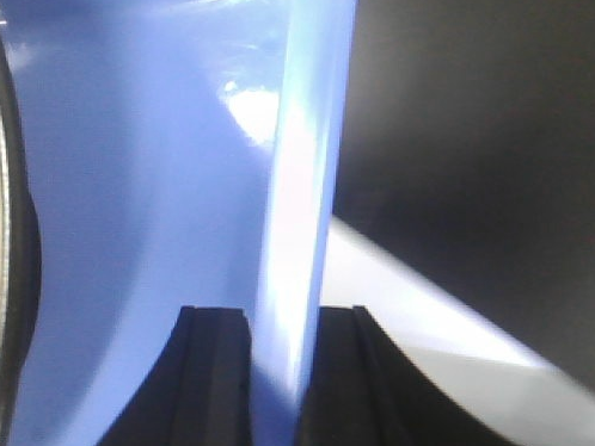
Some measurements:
d(the surface at (x=2, y=342), the surface at (x=349, y=395)) ... 6.1cm
the surface at (x=480, y=165) camera depth ... 32.7cm
nearest to cam (the surface at (x=100, y=293)|the surface at (x=136, y=434)) ... The surface at (x=136, y=434)
